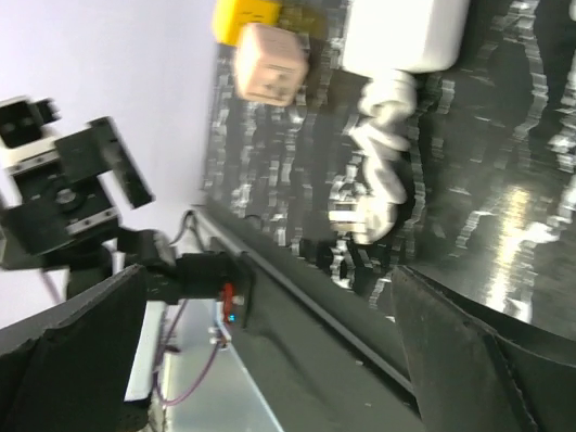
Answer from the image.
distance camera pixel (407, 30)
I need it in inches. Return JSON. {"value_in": 9.4}
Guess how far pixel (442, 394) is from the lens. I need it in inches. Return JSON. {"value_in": 4.2}
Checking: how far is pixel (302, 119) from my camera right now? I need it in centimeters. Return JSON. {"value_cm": 43.0}
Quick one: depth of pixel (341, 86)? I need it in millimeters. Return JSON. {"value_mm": 364}
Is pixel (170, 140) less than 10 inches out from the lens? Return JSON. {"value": false}
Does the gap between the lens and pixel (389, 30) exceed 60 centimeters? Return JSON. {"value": false}
